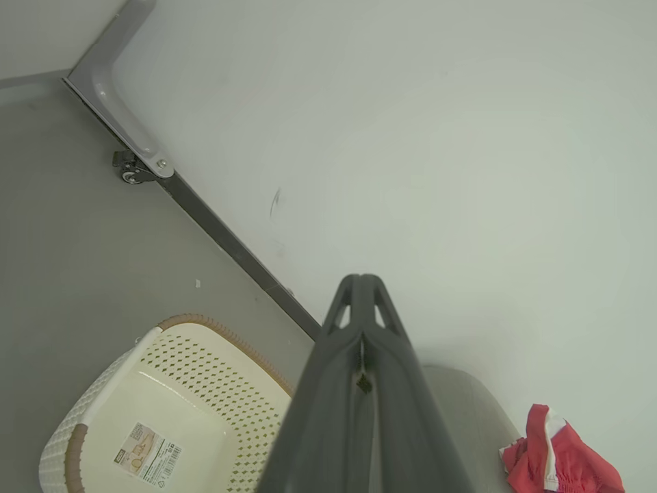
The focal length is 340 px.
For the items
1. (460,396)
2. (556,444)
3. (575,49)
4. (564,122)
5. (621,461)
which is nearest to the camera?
(575,49)

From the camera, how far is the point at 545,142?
1.583 feet

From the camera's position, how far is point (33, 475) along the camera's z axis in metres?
0.372

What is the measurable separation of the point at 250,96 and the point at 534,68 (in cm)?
42.8

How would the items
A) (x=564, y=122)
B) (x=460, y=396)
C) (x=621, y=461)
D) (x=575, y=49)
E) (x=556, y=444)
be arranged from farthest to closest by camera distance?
(x=621, y=461), (x=460, y=396), (x=556, y=444), (x=564, y=122), (x=575, y=49)

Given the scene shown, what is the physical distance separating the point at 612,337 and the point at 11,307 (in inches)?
40.11

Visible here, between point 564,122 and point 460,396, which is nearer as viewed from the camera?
point 564,122

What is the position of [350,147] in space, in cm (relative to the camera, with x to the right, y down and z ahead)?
(3.7, -16.4, 55.7)

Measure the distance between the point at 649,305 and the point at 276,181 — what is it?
774 millimetres

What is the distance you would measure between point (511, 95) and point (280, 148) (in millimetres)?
376

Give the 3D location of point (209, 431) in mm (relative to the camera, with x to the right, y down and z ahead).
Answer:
(-184, 287, 544)

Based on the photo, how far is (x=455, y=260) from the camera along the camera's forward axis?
2.091 feet

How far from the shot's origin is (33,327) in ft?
1.409

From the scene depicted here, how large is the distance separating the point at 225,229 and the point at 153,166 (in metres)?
0.176

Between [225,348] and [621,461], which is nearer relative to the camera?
[225,348]

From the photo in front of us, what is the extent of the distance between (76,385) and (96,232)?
219mm

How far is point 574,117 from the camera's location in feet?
1.485

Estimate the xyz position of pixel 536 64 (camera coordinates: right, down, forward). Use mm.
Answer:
(291, -255, 429)

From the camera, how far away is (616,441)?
2.798ft

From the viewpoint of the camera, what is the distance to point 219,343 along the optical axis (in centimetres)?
47.3

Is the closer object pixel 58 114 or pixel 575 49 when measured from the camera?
pixel 575 49

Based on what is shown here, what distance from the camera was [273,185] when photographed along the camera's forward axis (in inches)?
24.80

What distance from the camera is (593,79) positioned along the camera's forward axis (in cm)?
42.1
